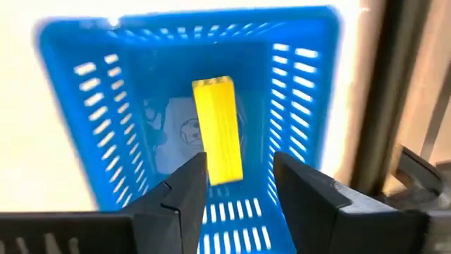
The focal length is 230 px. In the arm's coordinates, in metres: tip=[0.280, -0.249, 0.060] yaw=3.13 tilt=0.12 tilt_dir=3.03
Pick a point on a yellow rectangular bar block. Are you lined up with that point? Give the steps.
Yellow rectangular bar block: at (218, 130)
Spot straight below the gripper: (233, 131)
Offset right in the picture ≈ -0.010 m
Offset up in the picture ≈ 0.001 m
Picture right, in the arm's axes = (cos(yaw), sin(yaw)) = (cos(3.13), sin(3.13)) = (-1.000, 0.012)
Picture up, in the arm's axes = (-sin(yaw), cos(yaw)) = (-0.012, -1.000)
Move = offset right × picture right + offset up × picture up = -0.010 × (-1.000, 0.012) + 0.001 × (-0.012, -1.000) = (0.010, -0.001) m
Goal = tip + move = (0.280, -0.249) + (0.010, -0.001) = (0.290, -0.250) m
Distance to move = √(0.010² + (-0.001)²) = 0.010 m
Lined up (within 0.02 m)? 0.010 < 0.02, so yes
